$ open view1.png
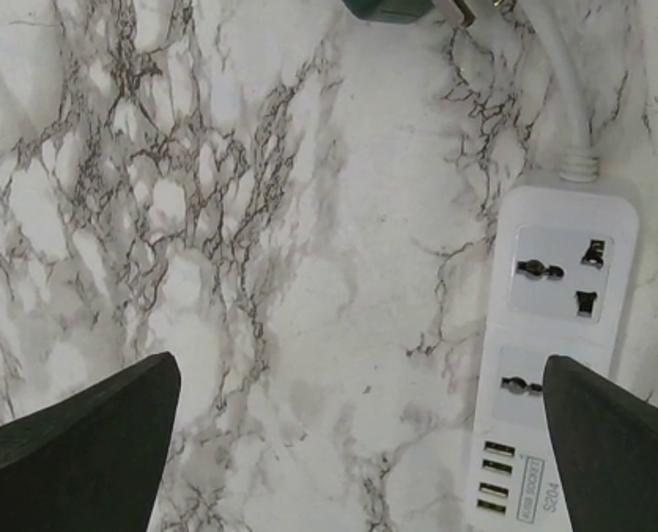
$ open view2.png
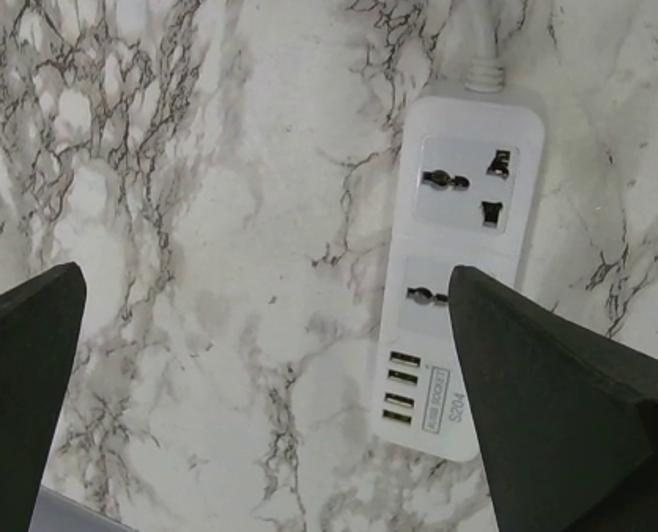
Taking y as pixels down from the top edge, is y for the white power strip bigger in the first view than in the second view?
yes
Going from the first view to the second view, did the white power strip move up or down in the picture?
up
